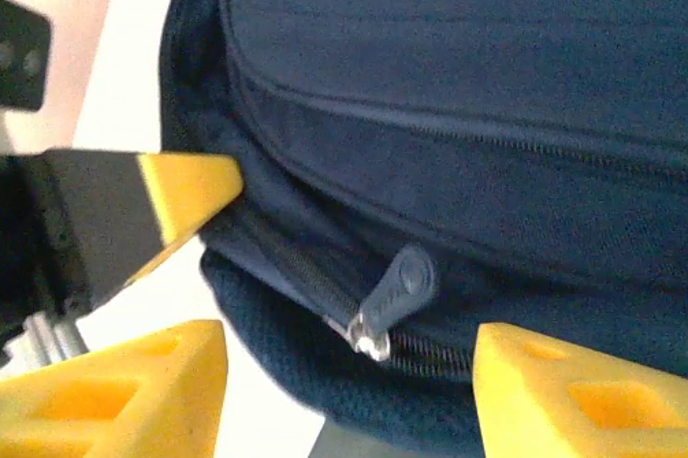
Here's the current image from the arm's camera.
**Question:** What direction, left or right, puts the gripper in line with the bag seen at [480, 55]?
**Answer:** right

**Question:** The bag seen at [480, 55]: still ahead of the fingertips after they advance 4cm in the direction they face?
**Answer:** yes

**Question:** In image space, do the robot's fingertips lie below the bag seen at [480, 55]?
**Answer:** yes

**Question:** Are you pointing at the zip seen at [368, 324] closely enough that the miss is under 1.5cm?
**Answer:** no

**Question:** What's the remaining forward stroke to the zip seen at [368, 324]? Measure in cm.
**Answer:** 3.9cm

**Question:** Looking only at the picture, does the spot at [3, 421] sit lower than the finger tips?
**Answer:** yes

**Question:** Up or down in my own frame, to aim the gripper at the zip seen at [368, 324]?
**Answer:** down

